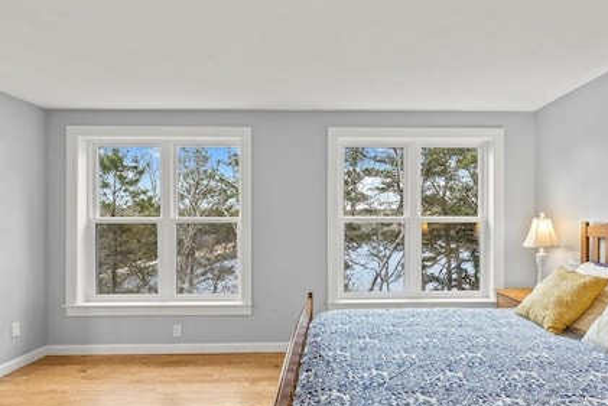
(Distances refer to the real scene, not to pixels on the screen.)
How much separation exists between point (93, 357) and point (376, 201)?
119 inches

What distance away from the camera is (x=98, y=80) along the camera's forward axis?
3.44m

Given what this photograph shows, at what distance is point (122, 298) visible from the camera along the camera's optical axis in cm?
439

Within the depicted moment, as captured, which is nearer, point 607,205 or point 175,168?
point 607,205

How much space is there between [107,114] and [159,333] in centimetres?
210

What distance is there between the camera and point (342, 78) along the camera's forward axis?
3.23m

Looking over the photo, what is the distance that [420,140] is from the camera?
4.18 metres

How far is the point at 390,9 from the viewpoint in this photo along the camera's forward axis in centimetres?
218

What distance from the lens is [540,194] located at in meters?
3.93

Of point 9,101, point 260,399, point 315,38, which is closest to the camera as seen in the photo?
point 315,38

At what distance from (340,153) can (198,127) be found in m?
1.35

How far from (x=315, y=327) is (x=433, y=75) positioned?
6.38 ft

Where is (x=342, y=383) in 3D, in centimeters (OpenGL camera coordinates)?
(15, -70, -164)

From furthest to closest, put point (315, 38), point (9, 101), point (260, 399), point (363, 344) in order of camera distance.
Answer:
1. point (9, 101)
2. point (260, 399)
3. point (315, 38)
4. point (363, 344)

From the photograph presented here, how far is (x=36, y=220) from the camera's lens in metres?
4.26

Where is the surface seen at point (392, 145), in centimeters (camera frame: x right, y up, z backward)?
(89, 57, -429)

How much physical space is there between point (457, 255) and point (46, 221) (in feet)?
13.0

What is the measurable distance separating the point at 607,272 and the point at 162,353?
3751mm

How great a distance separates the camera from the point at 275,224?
418 centimetres

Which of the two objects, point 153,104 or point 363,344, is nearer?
point 363,344

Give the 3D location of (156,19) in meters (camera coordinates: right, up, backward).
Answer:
(-0.75, 0.95, -2.41)

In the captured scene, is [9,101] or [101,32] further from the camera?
[9,101]

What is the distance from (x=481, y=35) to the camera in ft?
8.01
